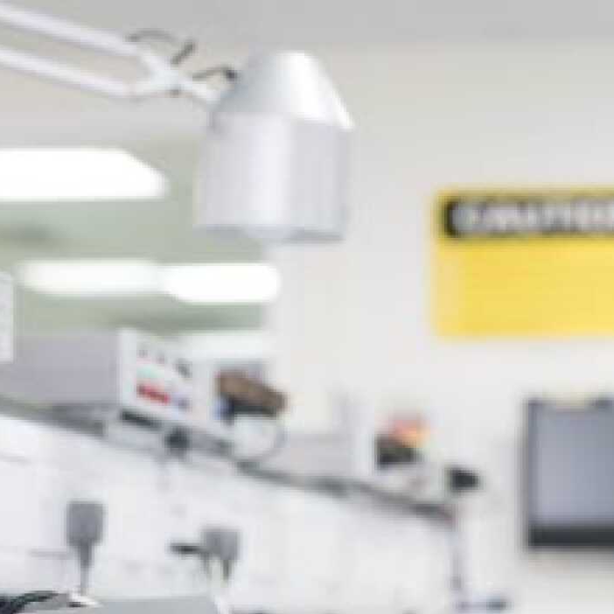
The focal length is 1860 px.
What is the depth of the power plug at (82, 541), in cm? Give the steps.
Edges: (85, 499), (85, 594)
Real size ≈ 11.6 cm
Apparent size = 594 − 499 = 95 px
Distance = focal length × real size / apparent size = 1860 × 11.6 / 95 = 227.1 cm
